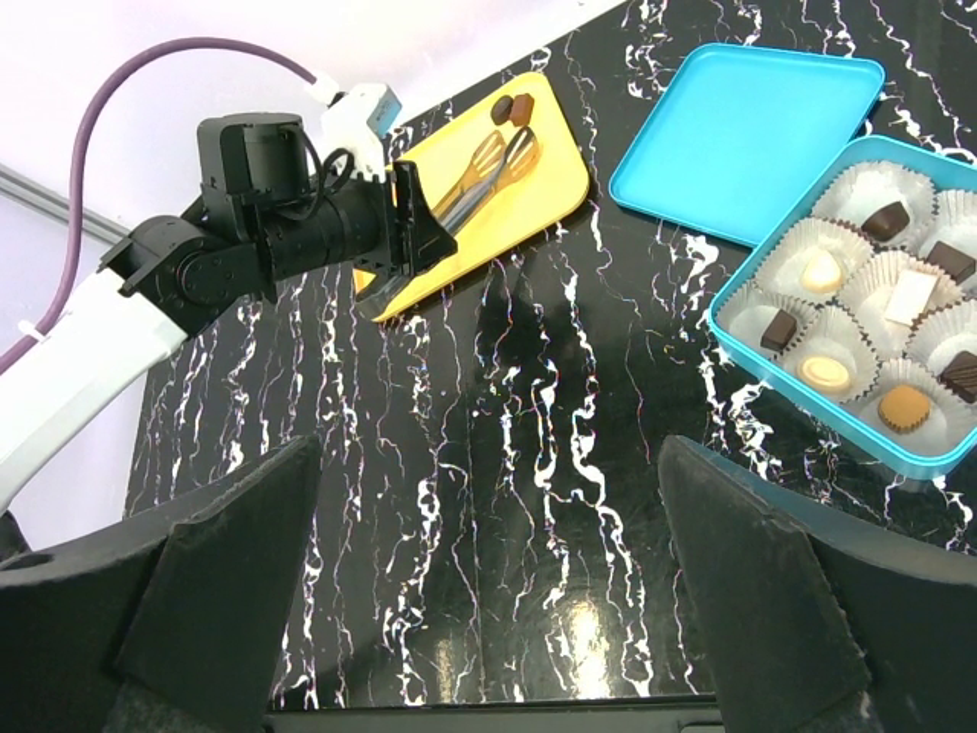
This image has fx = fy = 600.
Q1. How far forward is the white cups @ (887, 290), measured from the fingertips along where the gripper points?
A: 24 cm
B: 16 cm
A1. A

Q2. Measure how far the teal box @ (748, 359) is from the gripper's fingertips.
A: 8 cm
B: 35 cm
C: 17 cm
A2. B

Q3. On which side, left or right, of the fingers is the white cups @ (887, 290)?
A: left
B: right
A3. B

